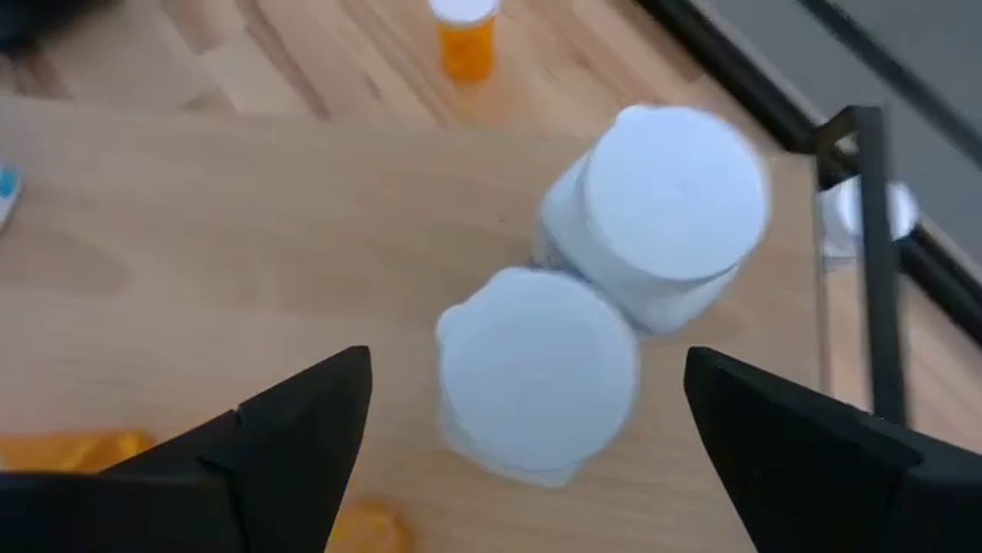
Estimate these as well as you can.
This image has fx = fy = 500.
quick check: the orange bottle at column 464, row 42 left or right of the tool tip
I'm going with left.
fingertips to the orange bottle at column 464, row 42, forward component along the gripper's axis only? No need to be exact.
0.27 metres or so.
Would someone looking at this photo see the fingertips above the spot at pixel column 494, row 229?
No.
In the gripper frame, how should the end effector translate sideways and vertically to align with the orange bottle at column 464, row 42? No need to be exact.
It's 0.03 metres left and 0.09 metres up in the gripper's frame.
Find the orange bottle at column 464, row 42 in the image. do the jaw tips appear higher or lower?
The jaw tips are lower in the image.
